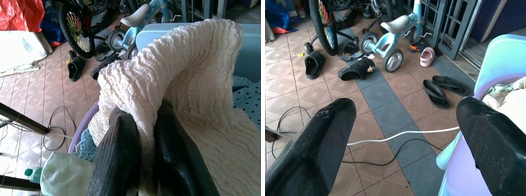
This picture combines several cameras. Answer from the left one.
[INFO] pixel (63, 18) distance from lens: 113 cm
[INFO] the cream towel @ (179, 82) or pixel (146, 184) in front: Pixel (146, 184)
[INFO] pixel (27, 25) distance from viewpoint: 152 cm
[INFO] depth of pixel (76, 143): 27 cm
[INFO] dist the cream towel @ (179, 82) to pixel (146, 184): 6 cm
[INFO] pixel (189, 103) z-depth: 10 cm
